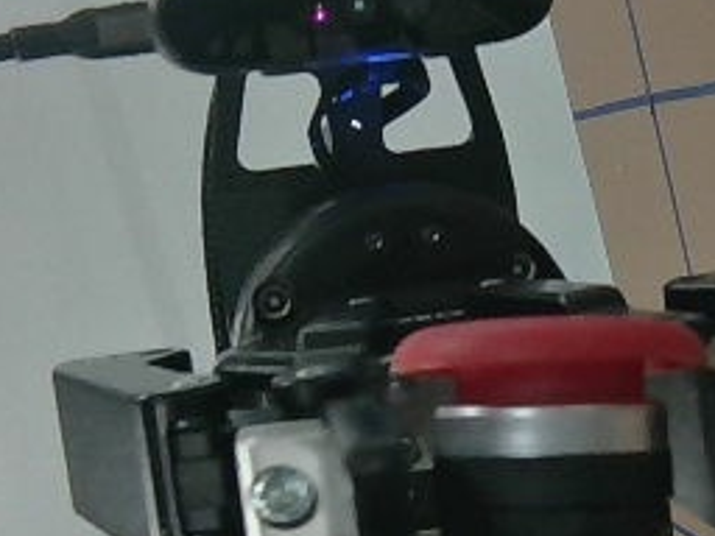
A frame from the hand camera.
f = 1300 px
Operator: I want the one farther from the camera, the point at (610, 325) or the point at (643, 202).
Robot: point at (643, 202)
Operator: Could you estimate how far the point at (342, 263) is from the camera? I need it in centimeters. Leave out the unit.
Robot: 26.7
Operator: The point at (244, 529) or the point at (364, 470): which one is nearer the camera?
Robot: point at (364, 470)
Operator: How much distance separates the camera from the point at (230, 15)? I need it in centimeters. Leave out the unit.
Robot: 27.3
